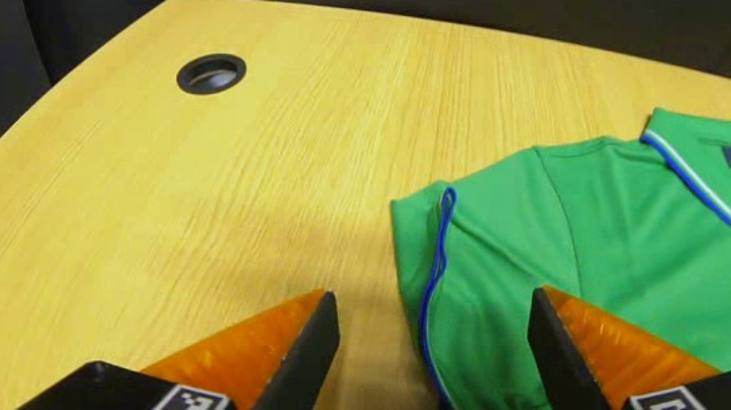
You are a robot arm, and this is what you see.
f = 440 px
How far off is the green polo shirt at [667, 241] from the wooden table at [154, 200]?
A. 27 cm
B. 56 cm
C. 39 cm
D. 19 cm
A. 27 cm
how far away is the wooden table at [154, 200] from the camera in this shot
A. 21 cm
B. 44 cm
A. 21 cm
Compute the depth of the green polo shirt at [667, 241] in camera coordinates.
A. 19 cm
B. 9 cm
A. 19 cm
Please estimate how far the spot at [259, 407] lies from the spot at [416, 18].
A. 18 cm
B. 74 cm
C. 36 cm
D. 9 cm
C. 36 cm
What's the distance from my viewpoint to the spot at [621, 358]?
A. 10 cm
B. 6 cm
A. 10 cm
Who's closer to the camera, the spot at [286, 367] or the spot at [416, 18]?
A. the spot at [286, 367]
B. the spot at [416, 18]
A. the spot at [286, 367]
